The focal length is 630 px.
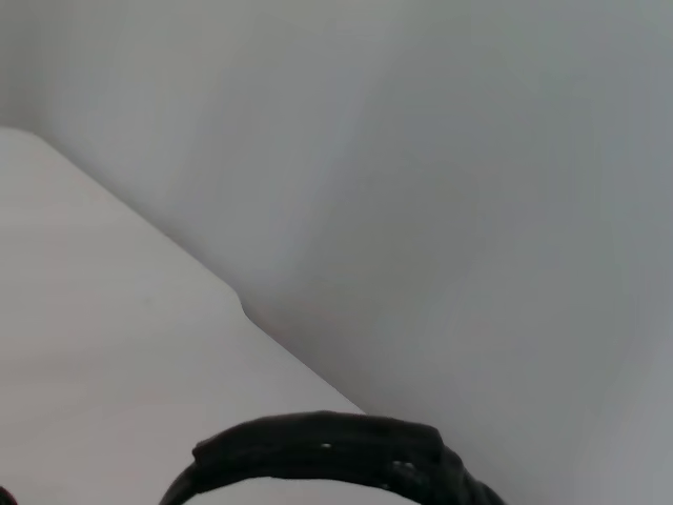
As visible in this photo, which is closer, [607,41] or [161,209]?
[607,41]

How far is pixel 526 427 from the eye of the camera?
0.450 metres

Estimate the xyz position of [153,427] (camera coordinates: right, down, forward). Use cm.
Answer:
(-11.8, 10.8, 39.8)

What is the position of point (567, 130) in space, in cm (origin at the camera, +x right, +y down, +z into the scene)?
(14.7, -8.1, 42.2)

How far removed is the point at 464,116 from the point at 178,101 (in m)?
0.326

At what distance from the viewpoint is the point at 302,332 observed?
569mm

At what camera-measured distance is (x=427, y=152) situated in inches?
19.15

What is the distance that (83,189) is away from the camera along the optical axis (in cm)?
70.3

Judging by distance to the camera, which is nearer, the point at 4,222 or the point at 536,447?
the point at 536,447

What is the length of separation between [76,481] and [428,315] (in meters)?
0.267

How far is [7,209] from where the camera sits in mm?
598

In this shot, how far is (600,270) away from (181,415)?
0.288 m

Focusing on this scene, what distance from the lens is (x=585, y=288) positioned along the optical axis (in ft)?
1.379

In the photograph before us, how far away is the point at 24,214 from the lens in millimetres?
601

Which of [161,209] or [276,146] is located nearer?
[276,146]

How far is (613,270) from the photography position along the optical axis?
409mm

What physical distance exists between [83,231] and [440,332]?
35.5 centimetres

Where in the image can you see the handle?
(321, 455)
